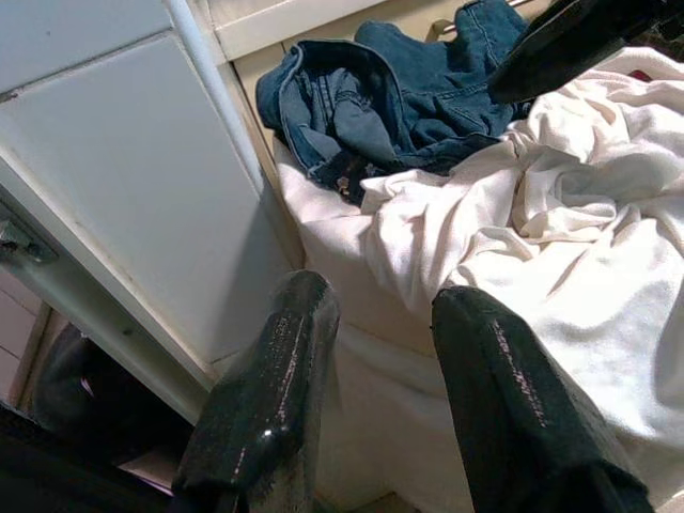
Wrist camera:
Of the spot at pixel x=601, y=82 and the spot at pixel x=418, y=216, the more remote from the camera is the spot at pixel x=601, y=82.
The camera sees the spot at pixel x=203, y=188 at a depth of 304 mm.
In camera coordinates, the spot at pixel x=182, y=363 has a depth of 395 mm.
